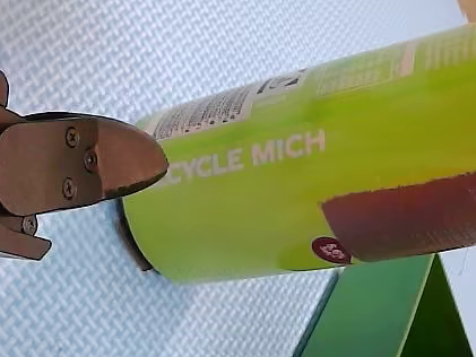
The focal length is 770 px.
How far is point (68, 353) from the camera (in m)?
0.196
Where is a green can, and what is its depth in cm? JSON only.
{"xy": [407, 139], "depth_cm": 17.4}
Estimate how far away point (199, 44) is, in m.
0.281
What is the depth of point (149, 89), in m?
0.250
